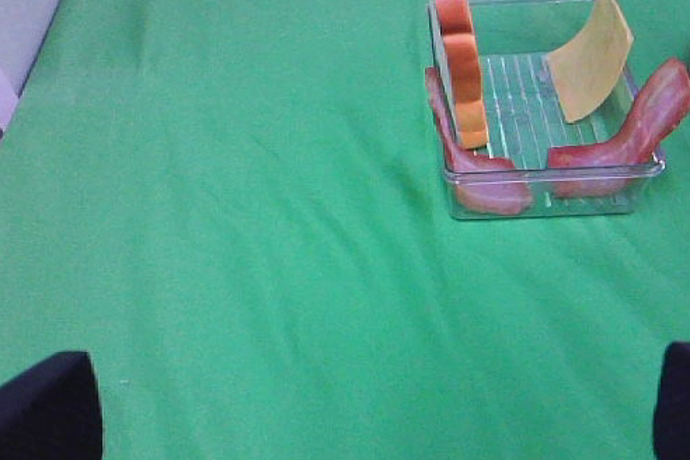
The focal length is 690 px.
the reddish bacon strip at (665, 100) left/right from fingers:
right: 7.0 inches
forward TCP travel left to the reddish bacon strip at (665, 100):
12.3 inches
